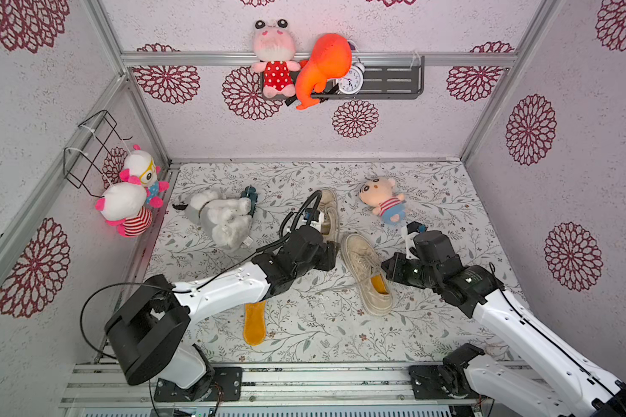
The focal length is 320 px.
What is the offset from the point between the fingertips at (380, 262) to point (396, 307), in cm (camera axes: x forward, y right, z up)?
6.9, 6.2, -14.0
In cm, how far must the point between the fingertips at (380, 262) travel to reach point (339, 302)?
17.9
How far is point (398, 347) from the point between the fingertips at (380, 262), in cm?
22.5
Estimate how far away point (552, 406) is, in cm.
49.2
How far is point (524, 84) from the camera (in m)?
0.959
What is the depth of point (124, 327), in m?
0.454
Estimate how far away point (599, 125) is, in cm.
71.8
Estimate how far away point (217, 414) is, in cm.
72.2
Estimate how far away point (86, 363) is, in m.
0.824
